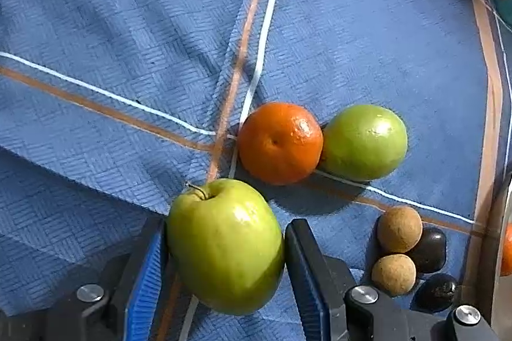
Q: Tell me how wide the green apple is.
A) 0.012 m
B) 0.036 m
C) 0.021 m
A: B)
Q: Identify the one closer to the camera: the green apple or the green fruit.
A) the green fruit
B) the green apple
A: B)
